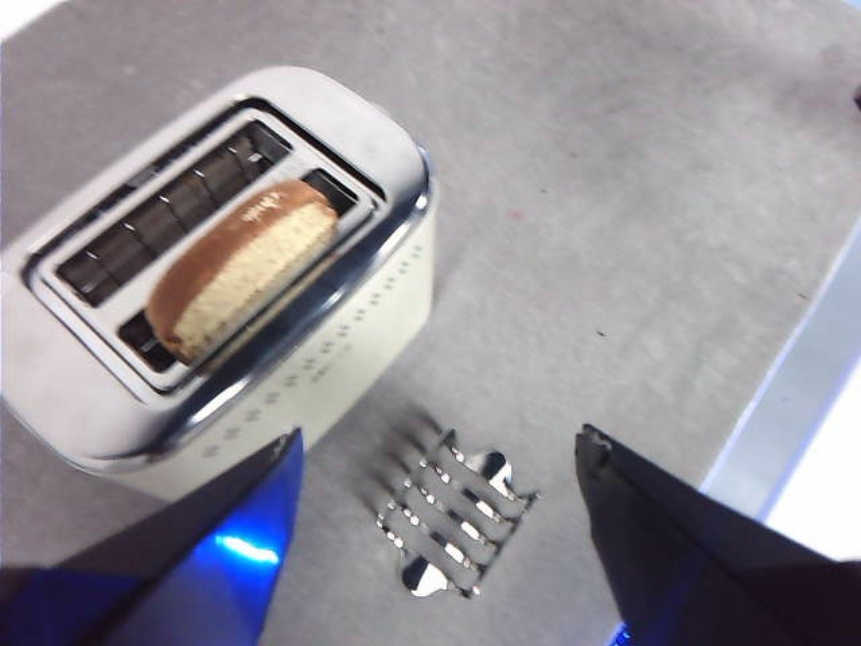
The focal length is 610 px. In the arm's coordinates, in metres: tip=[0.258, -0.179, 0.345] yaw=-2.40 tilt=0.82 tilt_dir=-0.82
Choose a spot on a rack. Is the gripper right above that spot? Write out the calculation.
Rack: at (456, 512)
Spot straight below the gripper: (447, 575)
Gap right in the image ≈ 0.007 m
Gap up in the image ≈ 0.043 m
Image right, in the arm's axes = (cos(yaw), sin(yaw)) = (cos(-2.40), sin(-2.40)) = (-0.737, -0.675)
Image up, in the arm's axes = (-sin(yaw), cos(yaw)) = (0.675, -0.737)
Move = gap right · image right + gap up · image up = 0.007 · (-0.737, -0.675) + 0.043 · (0.675, -0.737) = (0.024, -0.036) m
Target = tip + move = (0.258, -0.179) + (0.024, -0.036) = (0.282, -0.215) m
Length of the move = √(0.024² + (-0.036)²) = 0.043 m
Lined up (within 0.02 m)? 0.043 ≥ 0.02, so no
